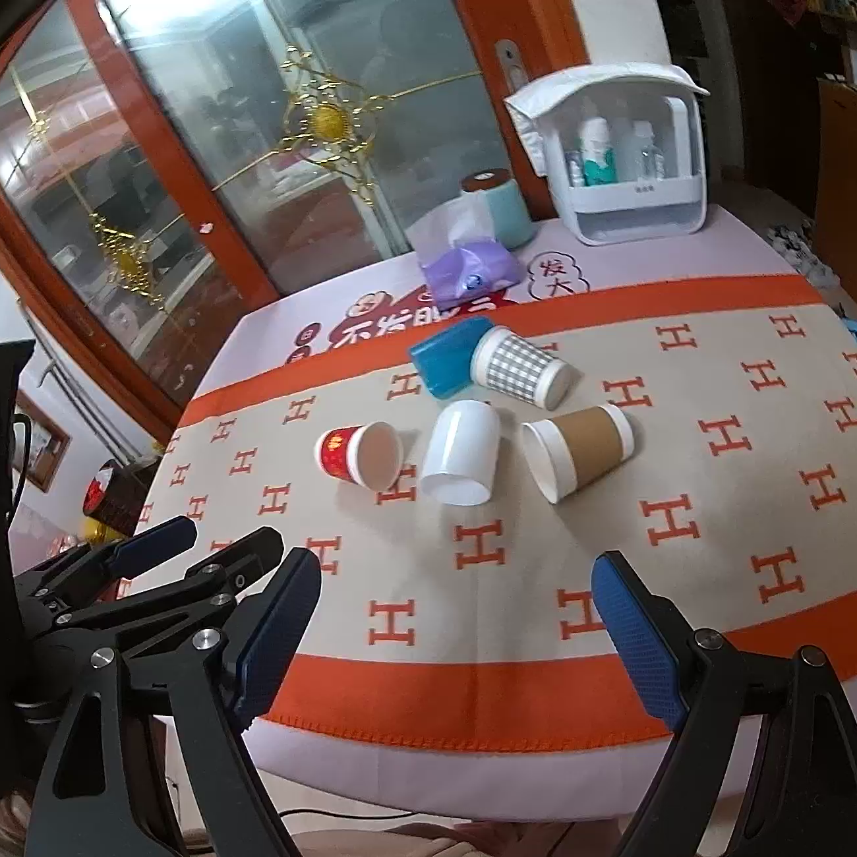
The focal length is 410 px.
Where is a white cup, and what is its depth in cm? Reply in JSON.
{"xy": [464, 442], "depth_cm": 37.5}
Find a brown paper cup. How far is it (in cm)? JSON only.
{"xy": [570, 450], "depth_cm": 32.6}
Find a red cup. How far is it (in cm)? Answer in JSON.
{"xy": [365, 456], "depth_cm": 40.4}
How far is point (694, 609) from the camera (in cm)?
27.3
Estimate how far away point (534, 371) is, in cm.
39.8
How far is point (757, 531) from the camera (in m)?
0.28
